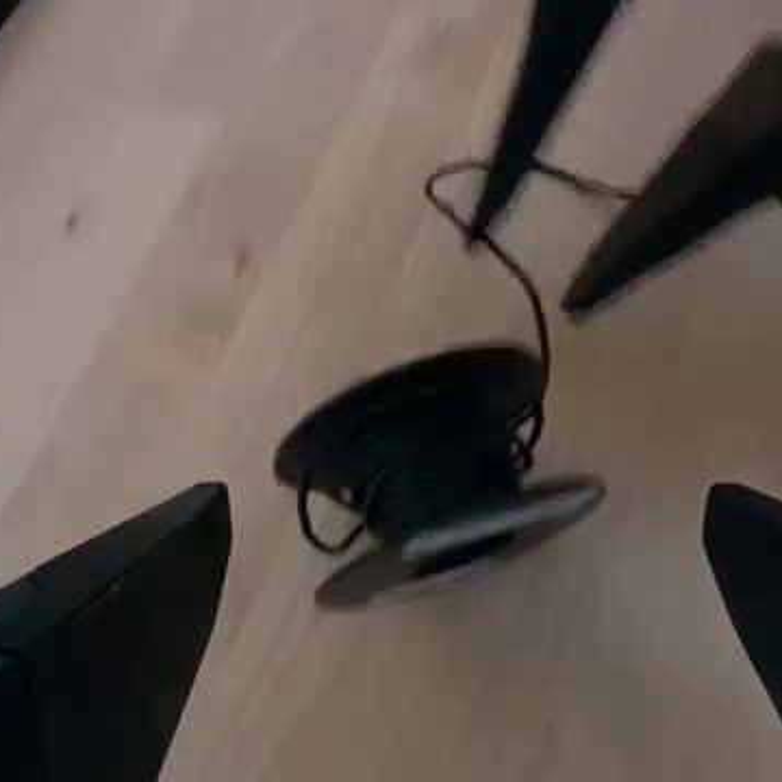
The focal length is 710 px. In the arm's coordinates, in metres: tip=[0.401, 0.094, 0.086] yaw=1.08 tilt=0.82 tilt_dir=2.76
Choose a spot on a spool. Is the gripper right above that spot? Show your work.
Spool: at (435, 461)
Going straight down, the gripper lands at: (487, 616)
Gap right in the image: about -0.009 m
Gap up in the image: about 0.025 m
Image right, in the arm's axes = (cos(yaw), sin(yaw)) = (cos(1.08), sin(1.08)) = (0.471, 0.882)
Image up, in the arm's axes = (-sin(yaw), cos(yaw)) = (-0.882, 0.471)
Move = gap right * image right + gap up * image up = -0.009 * (0.471, 0.882) + 0.025 * (-0.882, 0.471) = (-0.026, 0.004) m
Target = tip + move = (0.401, 0.094) + (-0.026, 0.004) = (0.375, 0.098) m
Distance to move = sqrt((-0.026)^2 + 0.004^2) = 0.026 m
Lined up (within 0.02 m)? 0.026 >= 0.02, so no
